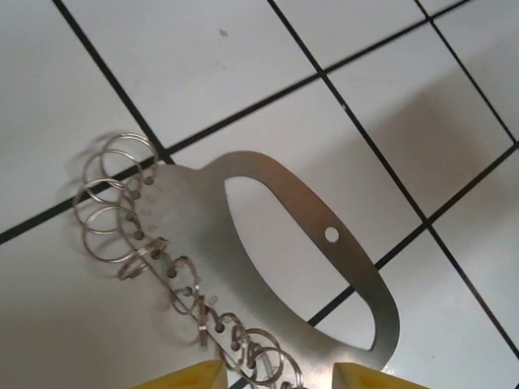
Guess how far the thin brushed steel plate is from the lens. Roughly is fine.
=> That's 17 cm.
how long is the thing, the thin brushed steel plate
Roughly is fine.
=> 13 cm end to end.
